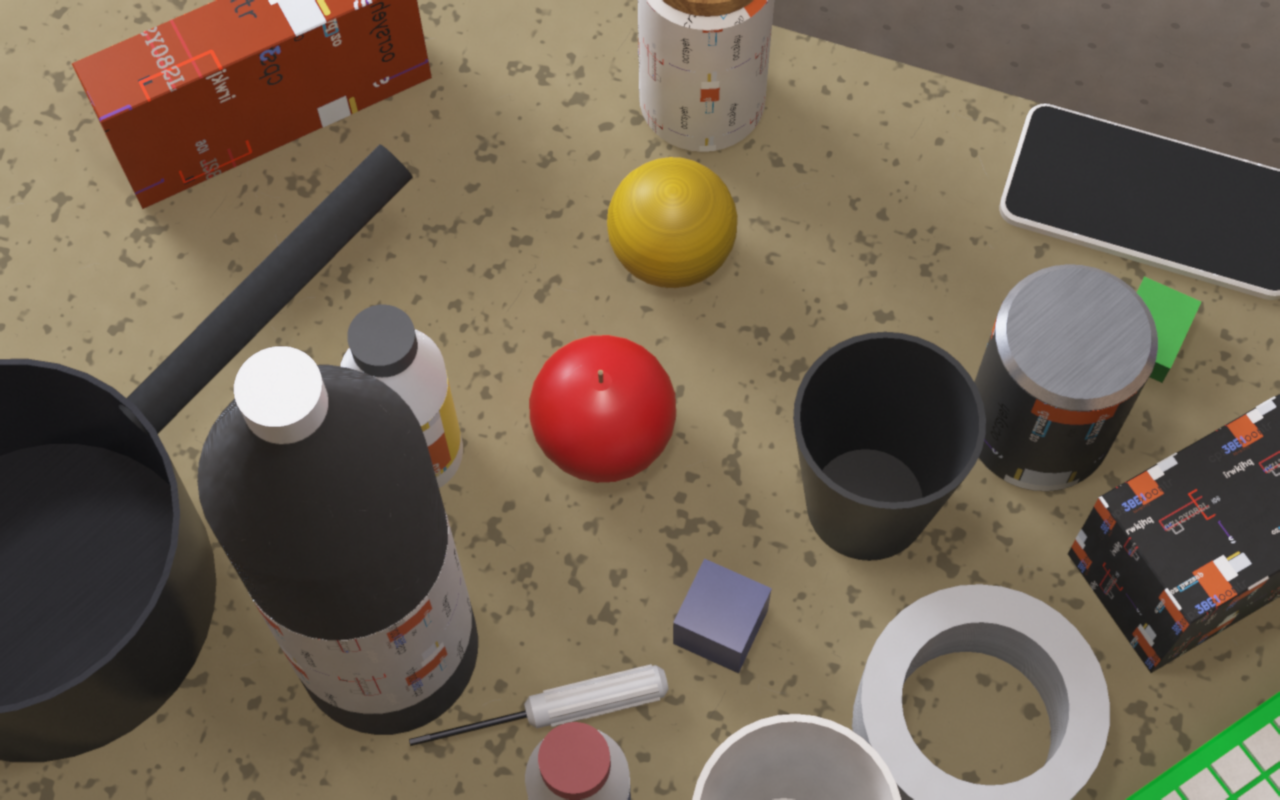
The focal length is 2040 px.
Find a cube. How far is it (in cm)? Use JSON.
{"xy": [721, 615], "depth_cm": 95.8}
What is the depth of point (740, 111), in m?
1.064
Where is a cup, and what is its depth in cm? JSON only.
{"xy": [884, 440], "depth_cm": 101.3}
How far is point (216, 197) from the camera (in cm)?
108.9
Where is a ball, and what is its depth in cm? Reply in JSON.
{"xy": [672, 222], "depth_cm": 100.9}
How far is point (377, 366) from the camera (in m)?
0.900
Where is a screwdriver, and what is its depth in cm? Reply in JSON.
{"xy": [576, 701], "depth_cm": 96.1}
